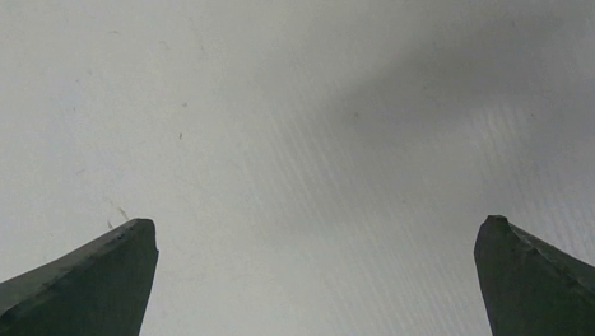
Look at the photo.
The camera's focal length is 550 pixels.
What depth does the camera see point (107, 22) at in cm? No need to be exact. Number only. 28
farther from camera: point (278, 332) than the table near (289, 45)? yes
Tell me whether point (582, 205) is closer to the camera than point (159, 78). yes
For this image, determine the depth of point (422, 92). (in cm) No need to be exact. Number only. 21
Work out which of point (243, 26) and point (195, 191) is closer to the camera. point (243, 26)
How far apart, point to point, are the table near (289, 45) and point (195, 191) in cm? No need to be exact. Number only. 10
